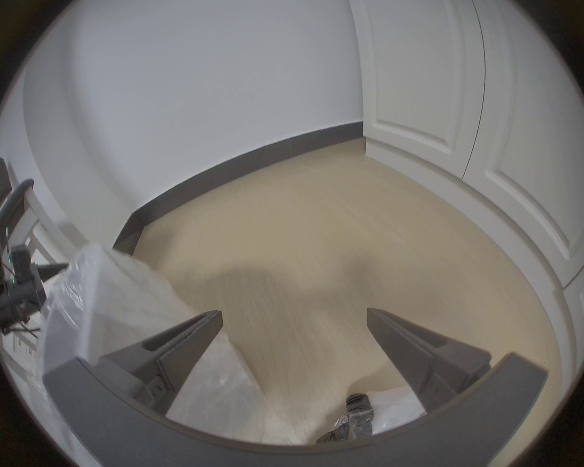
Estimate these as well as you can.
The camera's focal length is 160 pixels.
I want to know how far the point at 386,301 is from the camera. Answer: 0.229 meters
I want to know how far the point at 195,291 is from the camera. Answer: 0.314 meters
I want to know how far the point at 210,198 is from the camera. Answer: 0.594 meters
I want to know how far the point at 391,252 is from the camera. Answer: 0.287 meters
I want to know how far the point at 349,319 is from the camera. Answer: 0.226 meters
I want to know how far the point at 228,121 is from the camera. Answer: 0.500 meters
